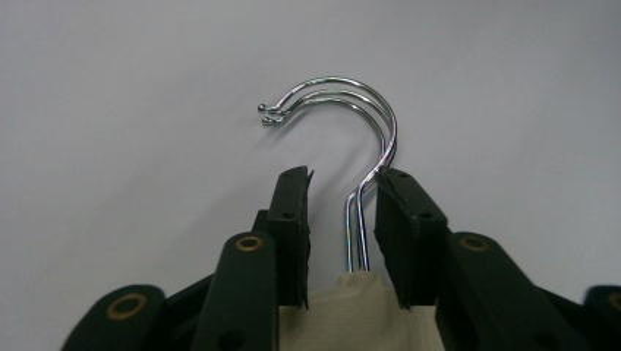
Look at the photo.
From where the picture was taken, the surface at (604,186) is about 13 centimetres away.
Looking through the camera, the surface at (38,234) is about 11 centimetres away.
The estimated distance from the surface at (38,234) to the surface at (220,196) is 7 centimetres.
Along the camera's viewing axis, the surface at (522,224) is 12 centimetres out.
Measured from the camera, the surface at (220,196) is 12 centimetres away.
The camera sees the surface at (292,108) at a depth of 14 centimetres.
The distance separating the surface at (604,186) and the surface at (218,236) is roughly 16 centimetres.
